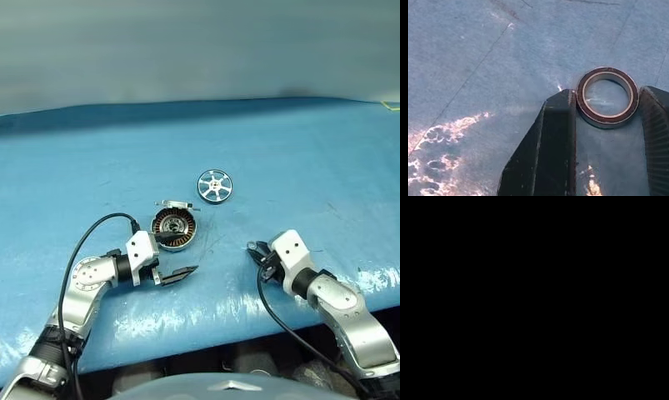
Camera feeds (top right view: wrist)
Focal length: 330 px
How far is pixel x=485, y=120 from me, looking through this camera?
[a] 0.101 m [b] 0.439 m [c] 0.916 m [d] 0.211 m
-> [a]
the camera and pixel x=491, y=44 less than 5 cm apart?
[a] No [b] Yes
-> [a]
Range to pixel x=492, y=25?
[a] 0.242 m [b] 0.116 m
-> [b]
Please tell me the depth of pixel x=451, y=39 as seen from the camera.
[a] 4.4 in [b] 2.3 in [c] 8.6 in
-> [a]
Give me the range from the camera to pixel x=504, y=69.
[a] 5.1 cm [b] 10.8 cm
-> [b]
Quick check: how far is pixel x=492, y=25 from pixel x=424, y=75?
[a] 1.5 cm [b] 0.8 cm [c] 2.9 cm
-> [c]
